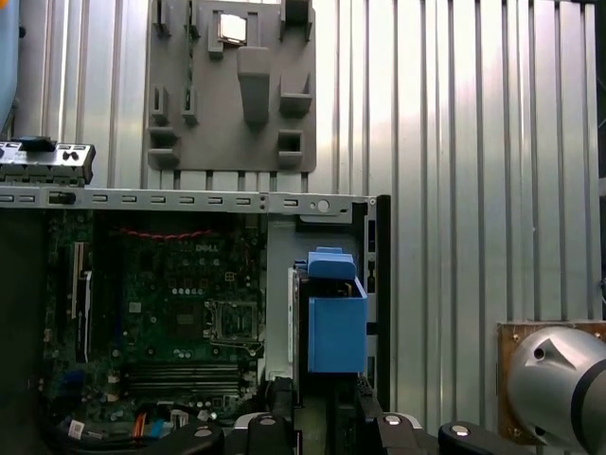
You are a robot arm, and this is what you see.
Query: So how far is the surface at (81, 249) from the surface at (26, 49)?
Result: Around 260 millimetres
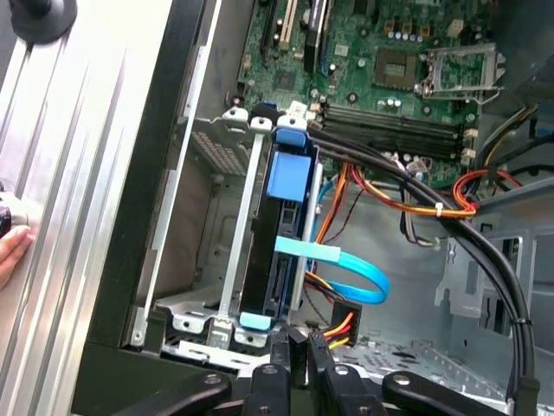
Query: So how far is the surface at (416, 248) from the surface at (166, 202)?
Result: Around 258 millimetres
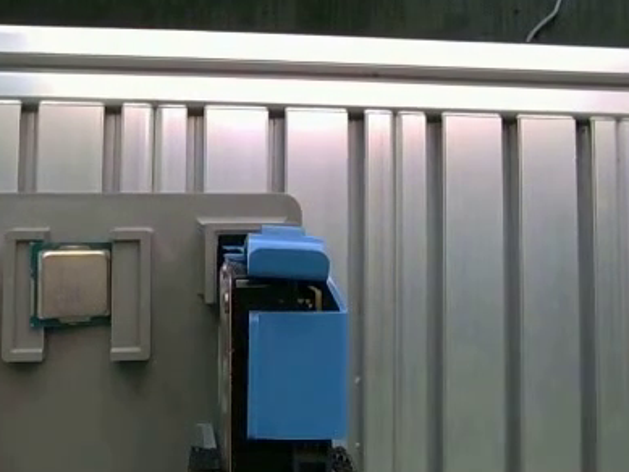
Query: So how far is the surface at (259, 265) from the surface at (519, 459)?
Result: Around 255 millimetres
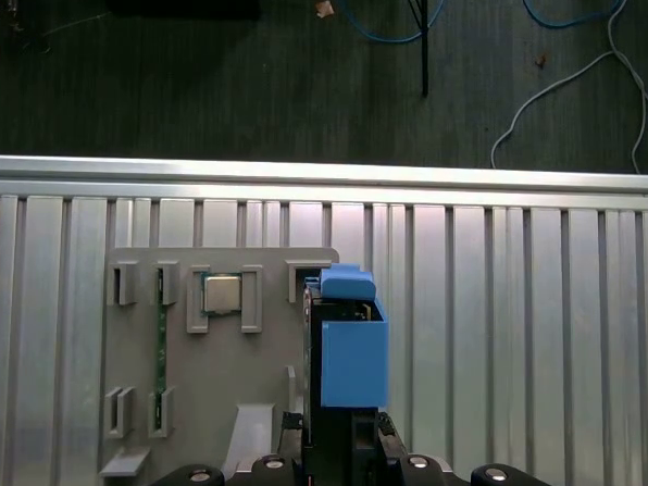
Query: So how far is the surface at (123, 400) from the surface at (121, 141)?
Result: Around 983 millimetres
